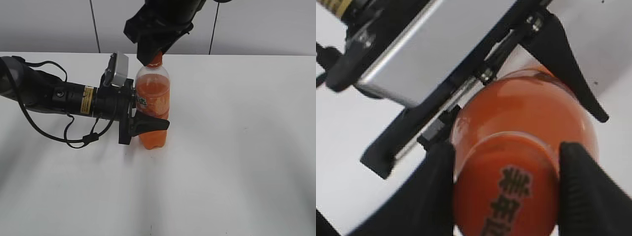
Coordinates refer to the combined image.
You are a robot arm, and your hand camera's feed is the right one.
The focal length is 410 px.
1. How far is the cap at pixel (x=506, y=196) from where the fingertips are? (in m) Digits only.
0.019
